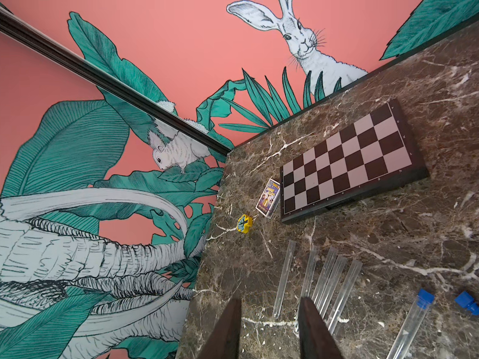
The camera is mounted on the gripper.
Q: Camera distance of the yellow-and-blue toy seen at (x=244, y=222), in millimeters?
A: approx. 591 mm
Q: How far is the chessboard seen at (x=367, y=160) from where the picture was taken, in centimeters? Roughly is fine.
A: approx. 36 cm
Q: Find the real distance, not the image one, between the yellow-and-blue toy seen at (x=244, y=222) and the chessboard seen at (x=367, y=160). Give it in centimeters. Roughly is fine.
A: approx. 37 cm
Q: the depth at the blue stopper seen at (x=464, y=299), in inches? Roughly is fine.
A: approx. 9 in
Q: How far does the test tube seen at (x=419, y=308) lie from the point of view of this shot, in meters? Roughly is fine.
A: approx. 0.26 m
